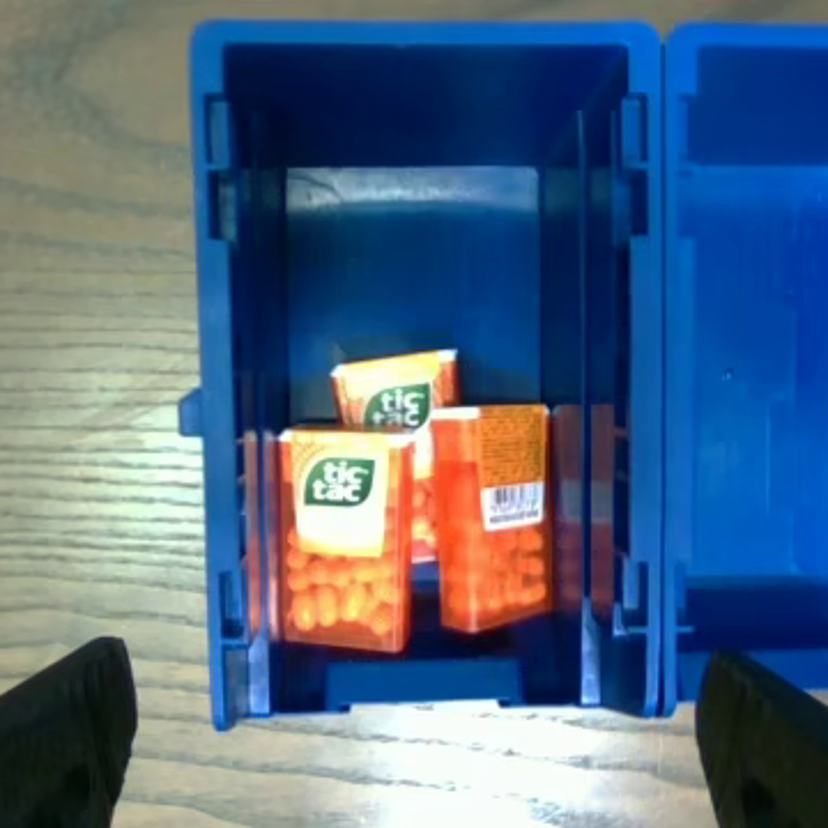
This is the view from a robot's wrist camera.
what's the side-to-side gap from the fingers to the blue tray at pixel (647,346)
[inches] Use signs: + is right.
1.9
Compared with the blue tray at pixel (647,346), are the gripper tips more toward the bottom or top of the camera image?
bottom
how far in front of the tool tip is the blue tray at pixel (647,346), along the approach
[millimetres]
82
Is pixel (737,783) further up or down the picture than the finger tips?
down
